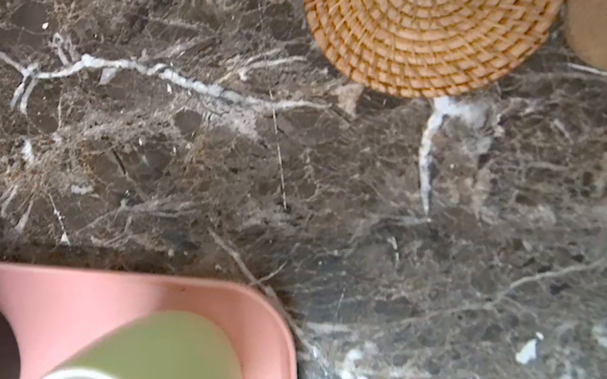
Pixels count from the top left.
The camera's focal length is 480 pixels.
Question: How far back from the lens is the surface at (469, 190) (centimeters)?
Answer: 24.9

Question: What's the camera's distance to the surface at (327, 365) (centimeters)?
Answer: 26.5

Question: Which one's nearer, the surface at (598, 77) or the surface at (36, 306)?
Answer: surface at (598, 77)

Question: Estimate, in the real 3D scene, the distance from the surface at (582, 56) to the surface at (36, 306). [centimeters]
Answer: 30.8

